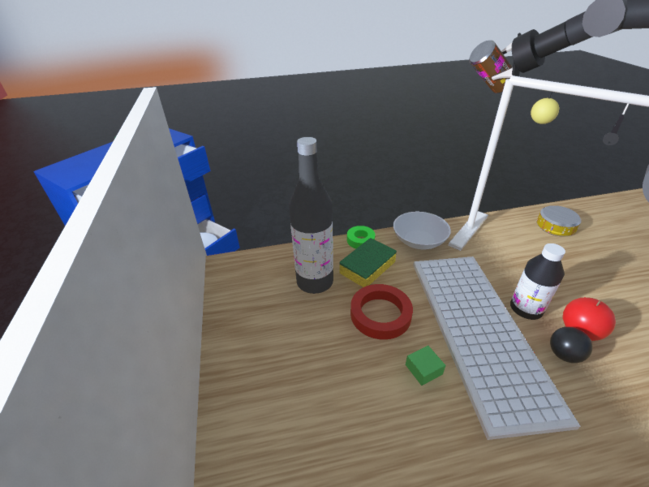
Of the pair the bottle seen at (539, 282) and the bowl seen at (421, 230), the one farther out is the bowl.
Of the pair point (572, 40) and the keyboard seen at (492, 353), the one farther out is point (572, 40).
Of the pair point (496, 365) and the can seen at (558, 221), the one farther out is the can seen at (558, 221).
